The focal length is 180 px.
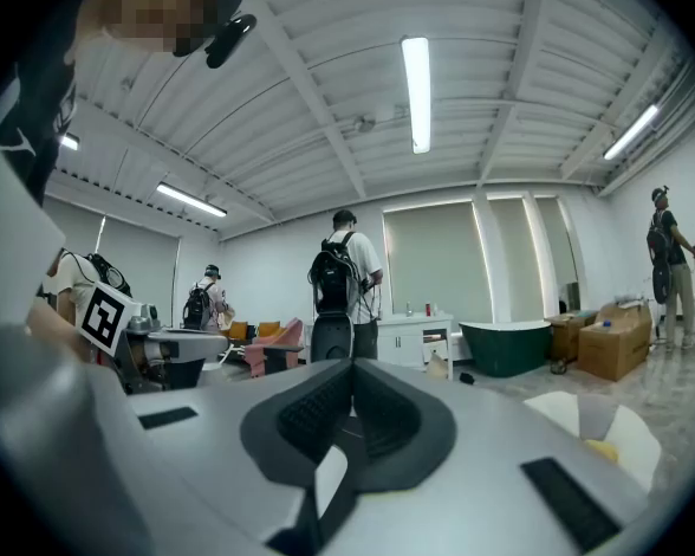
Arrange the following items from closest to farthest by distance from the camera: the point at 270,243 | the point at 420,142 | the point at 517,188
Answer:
the point at 420,142
the point at 517,188
the point at 270,243

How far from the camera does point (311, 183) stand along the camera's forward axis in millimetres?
2568

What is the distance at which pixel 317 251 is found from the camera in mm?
3063

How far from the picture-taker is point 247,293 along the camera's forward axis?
136.88 inches

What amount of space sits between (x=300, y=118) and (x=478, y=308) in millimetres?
3342

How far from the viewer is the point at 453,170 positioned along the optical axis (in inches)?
86.56

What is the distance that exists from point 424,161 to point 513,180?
1.52m

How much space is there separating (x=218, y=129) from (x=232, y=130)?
0.16 meters

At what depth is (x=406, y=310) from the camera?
8.586 ft

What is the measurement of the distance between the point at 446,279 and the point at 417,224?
0.99 m

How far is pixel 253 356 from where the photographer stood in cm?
179.5

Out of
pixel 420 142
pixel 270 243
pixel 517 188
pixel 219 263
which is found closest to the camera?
pixel 420 142

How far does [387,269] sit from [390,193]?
3.907 feet

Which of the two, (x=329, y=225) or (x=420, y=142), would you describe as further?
(x=329, y=225)

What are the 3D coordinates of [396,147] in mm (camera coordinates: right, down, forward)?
(599, -1634, 1862)

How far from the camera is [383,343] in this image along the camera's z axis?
6.827ft

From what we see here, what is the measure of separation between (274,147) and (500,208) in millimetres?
3424

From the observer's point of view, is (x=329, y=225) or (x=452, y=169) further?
(x=329, y=225)

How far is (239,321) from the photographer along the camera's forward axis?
3488 millimetres

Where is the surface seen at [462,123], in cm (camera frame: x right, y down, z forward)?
(128.7, -174.3, 137.5)

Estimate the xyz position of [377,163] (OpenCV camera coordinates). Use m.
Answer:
(0.403, -1.574, 2.167)

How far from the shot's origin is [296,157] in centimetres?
199.3

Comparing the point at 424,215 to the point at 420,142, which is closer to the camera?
the point at 420,142
